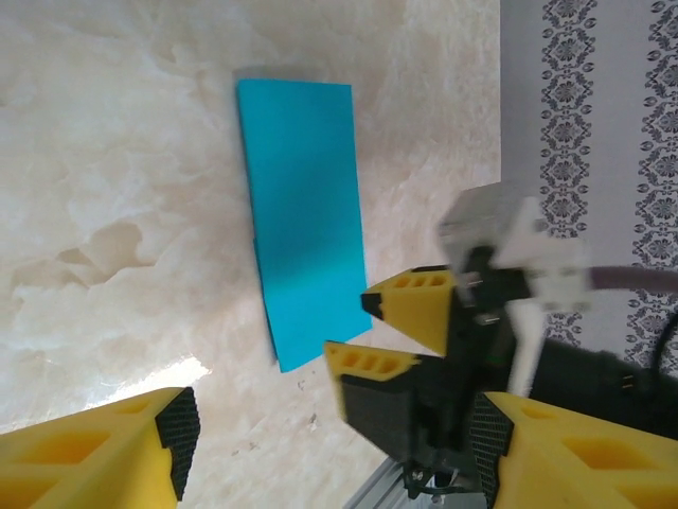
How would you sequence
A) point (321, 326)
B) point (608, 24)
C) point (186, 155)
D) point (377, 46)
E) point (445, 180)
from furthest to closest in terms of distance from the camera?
1. point (608, 24)
2. point (445, 180)
3. point (377, 46)
4. point (321, 326)
5. point (186, 155)

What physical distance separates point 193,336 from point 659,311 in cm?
68.8

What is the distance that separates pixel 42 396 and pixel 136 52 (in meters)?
0.17

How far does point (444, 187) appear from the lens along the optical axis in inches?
19.49

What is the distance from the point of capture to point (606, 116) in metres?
0.60

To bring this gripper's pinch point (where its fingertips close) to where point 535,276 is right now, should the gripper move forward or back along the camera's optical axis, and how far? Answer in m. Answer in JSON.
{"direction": "forward", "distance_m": 0.065}

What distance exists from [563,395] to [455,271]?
0.07 metres

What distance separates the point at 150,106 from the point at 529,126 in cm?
62.5

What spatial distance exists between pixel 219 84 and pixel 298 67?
7.2cm

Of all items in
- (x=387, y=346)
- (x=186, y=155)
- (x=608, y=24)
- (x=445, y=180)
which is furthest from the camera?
(x=608, y=24)

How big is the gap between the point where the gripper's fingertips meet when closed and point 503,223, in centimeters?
9.3

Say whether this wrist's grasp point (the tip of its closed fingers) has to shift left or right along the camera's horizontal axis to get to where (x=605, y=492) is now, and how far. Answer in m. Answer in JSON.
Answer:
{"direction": "right", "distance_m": 0.035}

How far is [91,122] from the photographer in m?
0.20

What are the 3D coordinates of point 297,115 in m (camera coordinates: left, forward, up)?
(0.025, 0.300, 0.103)

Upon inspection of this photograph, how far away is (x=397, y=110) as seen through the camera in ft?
1.32

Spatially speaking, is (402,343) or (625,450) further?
(402,343)

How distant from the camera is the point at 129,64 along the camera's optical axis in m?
0.21

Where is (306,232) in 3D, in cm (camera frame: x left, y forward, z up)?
(1.9, 31.6, 1.9)

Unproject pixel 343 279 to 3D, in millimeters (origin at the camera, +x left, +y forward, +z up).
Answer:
(-10, 355, -18)

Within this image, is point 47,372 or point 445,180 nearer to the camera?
point 47,372

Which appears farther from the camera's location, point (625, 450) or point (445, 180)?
point (445, 180)

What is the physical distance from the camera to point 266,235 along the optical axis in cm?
28.5

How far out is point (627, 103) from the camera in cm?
58.4

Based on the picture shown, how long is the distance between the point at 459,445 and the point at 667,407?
0.08m

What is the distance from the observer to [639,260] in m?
0.62

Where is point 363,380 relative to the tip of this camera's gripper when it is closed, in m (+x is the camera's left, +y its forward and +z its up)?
(-0.014, 0.102, -0.023)

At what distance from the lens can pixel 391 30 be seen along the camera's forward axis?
1.255 feet
